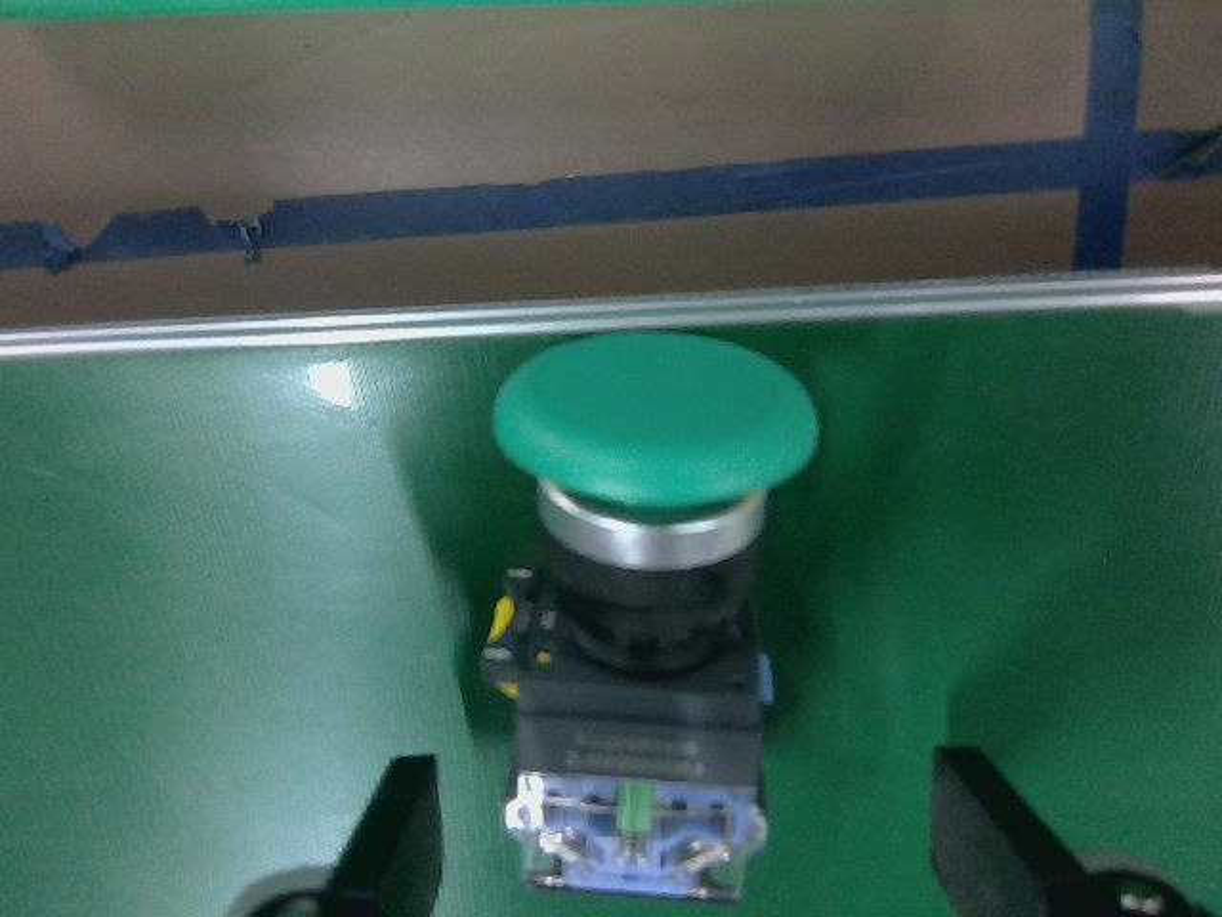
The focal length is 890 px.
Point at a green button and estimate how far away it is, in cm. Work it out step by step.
Position in the image: (642, 421)
Endpoints: (495, 421), (816, 421)
Apparent size = 816 - 495 = 321 px
Actual size ≈ 4.4 cm
Distance = focal length · actual size / apparent size = 890 · 4.4 / 321 = 12.2 cm
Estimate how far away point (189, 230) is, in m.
0.195
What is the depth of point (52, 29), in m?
0.182
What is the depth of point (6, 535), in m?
0.145
